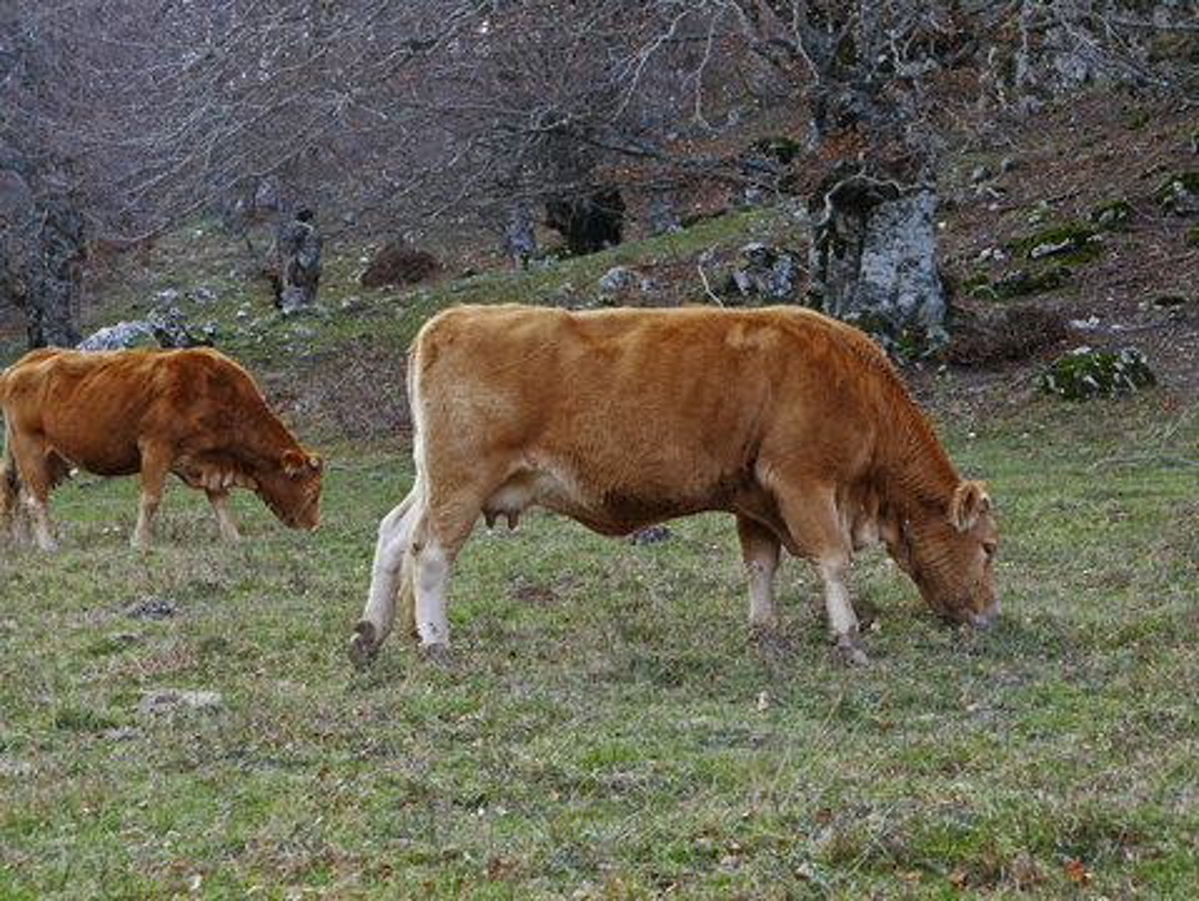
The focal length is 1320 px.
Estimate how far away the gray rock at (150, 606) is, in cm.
928.9
